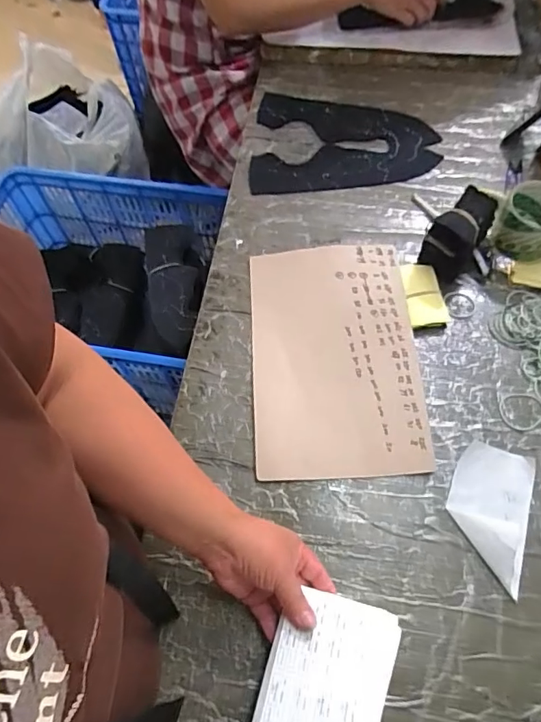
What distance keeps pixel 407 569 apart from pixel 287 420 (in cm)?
20.6

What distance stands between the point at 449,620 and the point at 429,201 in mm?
558

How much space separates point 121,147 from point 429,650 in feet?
4.804

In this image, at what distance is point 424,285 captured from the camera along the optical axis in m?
0.642

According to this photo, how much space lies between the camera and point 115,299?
1.116 m

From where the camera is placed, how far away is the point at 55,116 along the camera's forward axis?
1477 mm

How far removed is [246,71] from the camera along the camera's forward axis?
3.233ft

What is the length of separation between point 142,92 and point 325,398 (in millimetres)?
1335

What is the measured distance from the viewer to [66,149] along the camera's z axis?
1.465 m

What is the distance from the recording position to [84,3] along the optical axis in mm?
2256

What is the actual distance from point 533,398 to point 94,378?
1.607 feet

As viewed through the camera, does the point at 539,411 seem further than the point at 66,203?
No

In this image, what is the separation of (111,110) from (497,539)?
4.930 feet

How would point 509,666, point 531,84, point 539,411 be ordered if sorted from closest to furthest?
point 509,666
point 539,411
point 531,84

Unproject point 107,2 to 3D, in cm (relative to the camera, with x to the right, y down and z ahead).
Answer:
(-41.9, -92.3, 134.4)

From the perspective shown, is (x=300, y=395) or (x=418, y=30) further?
(x=418, y=30)

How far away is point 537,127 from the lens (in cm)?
78.6

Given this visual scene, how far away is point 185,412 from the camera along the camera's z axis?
57.9 centimetres

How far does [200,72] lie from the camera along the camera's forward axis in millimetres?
961

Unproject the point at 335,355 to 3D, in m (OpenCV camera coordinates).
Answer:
(0.081, -0.006, 0.609)

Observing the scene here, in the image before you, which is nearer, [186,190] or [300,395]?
[300,395]

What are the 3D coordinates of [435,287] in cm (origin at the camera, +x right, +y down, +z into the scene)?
(21.5, -9.4, 63.8)

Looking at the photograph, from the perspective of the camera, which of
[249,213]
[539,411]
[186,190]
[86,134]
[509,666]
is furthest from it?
[86,134]
